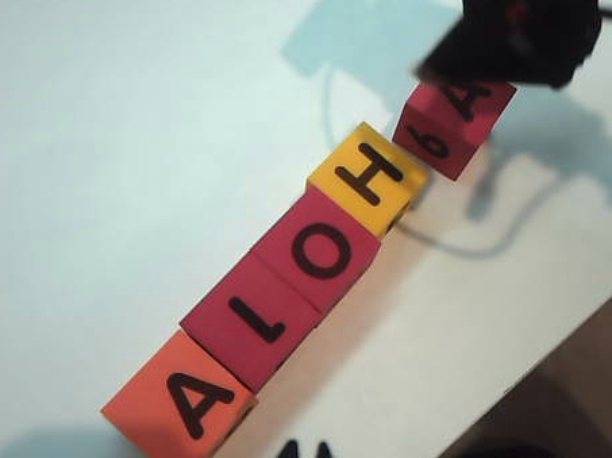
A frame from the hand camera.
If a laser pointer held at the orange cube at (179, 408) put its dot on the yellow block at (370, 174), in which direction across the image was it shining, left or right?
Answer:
Right
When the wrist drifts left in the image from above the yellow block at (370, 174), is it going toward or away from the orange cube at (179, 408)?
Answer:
Toward
